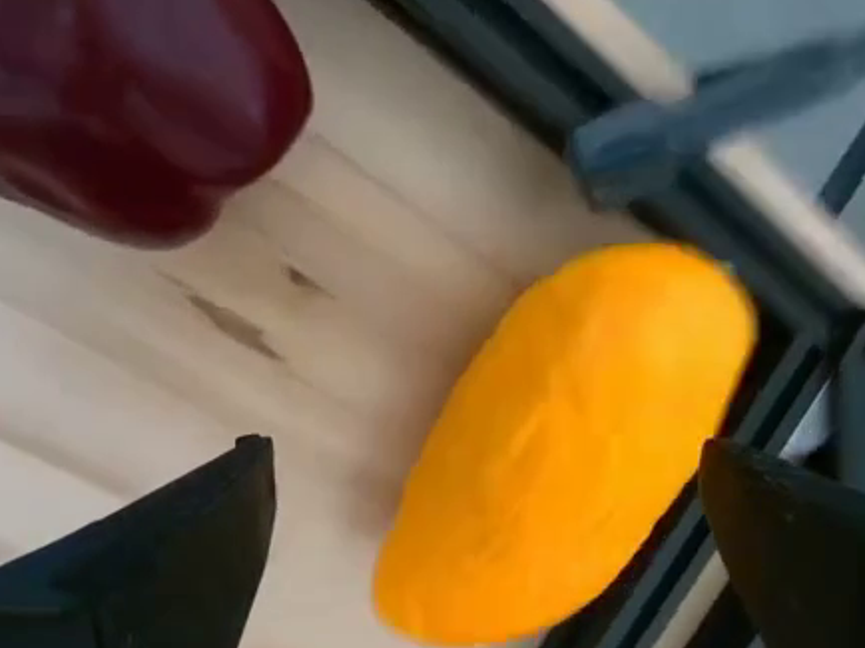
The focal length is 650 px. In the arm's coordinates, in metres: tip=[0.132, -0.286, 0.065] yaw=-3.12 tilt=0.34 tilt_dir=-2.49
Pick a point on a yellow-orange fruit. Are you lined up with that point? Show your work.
Yellow-orange fruit: pixel (573, 457)
Where the gripper would land: (405, 379)
Error right in the image ≈ 0.027 m
Error up in the image ≈ -0.010 m
Image right, in the arm's axes = (cos(yaw), sin(yaw)) = (cos(-3.12), sin(-3.12)) = (-1.000, -0.022)
Image up, in the arm's axes = (-sin(yaw), cos(yaw)) = (0.022, -1.000)
Move = error right × image right + error up × image up = 0.027 × (-1.000, -0.022) + (-0.010) × (0.022, -1.000) = (-0.027, 0.009) m
Goal = tip + move = (0.132, -0.286) + (-0.027, 0.009) = (0.105, -0.277) m
Distance to move = √((-0.027)² + 0.009²) = 0.028 m
Lined up (within 0.02 m)? 0.028 ≥ 0.02, so no
